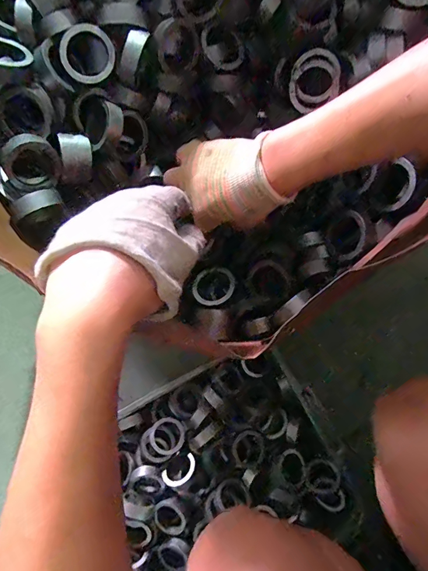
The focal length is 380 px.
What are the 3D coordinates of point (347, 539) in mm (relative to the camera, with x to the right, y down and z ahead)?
(189, 357, 535)

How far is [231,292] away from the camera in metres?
0.45

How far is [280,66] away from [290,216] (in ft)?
0.55

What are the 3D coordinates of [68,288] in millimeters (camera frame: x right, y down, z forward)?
(-80, 1, 208)

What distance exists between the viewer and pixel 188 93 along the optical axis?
1.390 ft

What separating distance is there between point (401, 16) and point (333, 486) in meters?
0.58

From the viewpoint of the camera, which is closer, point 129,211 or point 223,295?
point 129,211

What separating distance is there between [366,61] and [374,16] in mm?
38

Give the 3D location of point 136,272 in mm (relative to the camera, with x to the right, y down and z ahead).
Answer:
(-44, -7, 214)

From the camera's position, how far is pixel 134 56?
1.231ft

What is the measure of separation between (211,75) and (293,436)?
1.660 feet

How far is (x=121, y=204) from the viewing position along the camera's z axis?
242 millimetres

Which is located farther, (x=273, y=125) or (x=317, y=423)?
(x=317, y=423)

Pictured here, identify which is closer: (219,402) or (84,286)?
(84,286)

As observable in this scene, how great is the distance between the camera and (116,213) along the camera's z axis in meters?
0.23

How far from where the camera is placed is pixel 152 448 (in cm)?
56.5

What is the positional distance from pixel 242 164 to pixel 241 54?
0.16 metres

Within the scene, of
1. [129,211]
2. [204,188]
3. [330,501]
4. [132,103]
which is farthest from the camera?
[330,501]

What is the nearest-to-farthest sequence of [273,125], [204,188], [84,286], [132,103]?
[84,286]
[204,188]
[132,103]
[273,125]

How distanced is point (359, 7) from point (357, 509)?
619 mm

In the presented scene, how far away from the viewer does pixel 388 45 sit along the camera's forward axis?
37.9 cm

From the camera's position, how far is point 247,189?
34.1 cm

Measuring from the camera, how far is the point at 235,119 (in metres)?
0.45
